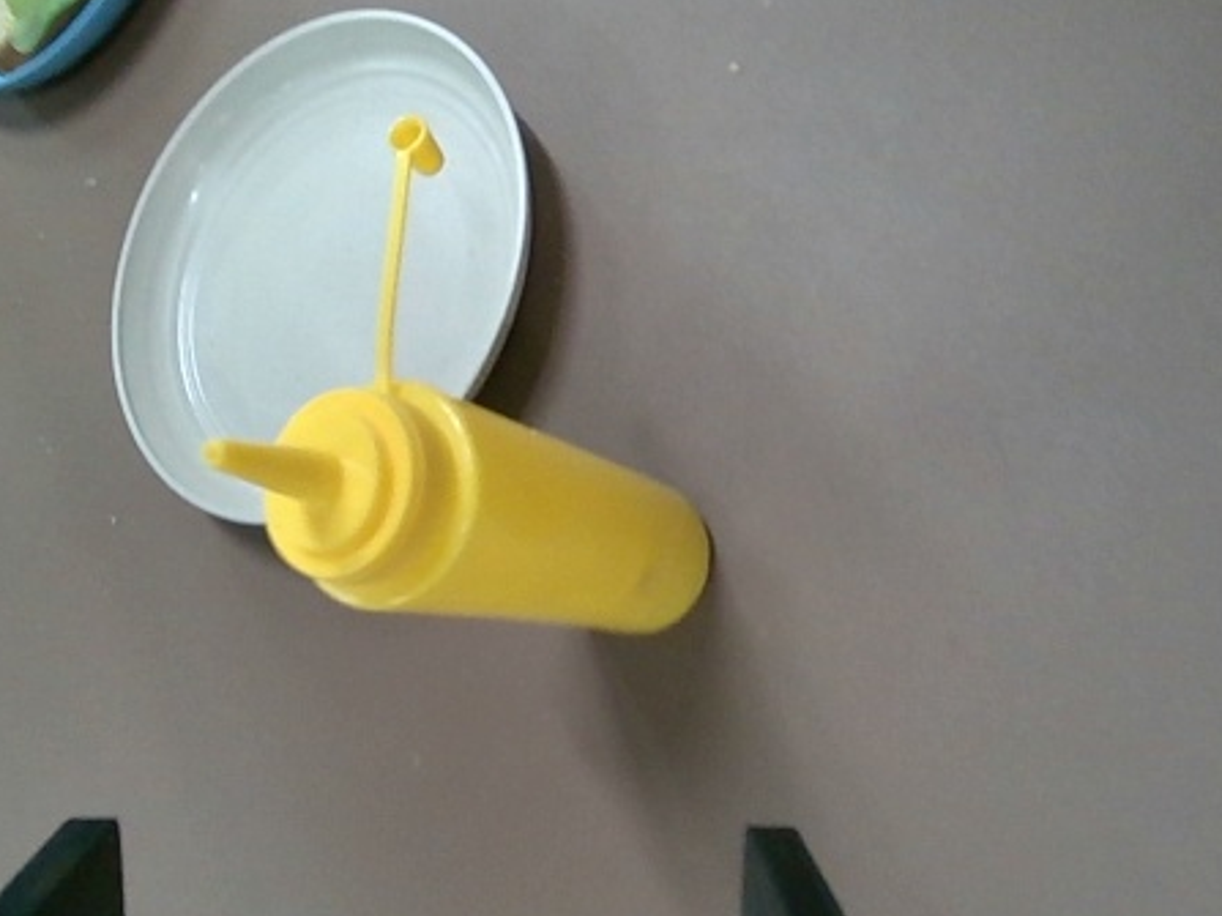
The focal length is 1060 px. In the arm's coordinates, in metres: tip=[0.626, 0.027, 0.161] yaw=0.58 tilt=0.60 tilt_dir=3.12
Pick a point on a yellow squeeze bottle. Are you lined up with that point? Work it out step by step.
Yellow squeeze bottle: at (416, 501)
Going straight down, the gripper lands at: (749, 773)
Offset right in the image ≈ -0.016 m
Offset up in the image ≈ 0.058 m
Image right, in the arm's axes = (cos(yaw), sin(yaw)) = (cos(0.58), sin(0.58)) = (0.836, 0.548)
Image up, in the arm's axes = (-sin(yaw), cos(yaw)) = (-0.548, 0.836)
Move = offset right × image right + offset up × image up = -0.016 × (0.836, 0.548) + 0.058 × (-0.548, 0.836) = (-0.045, 0.040) m
Goal = tip + move = (0.626, 0.027) + (-0.045, 0.040) = (0.581, 0.067) m
Length of the move = √((-0.045)² + 0.040²) = 0.060 m
Lined up (within 0.02 m)? 0.060 ≥ 0.02, so no
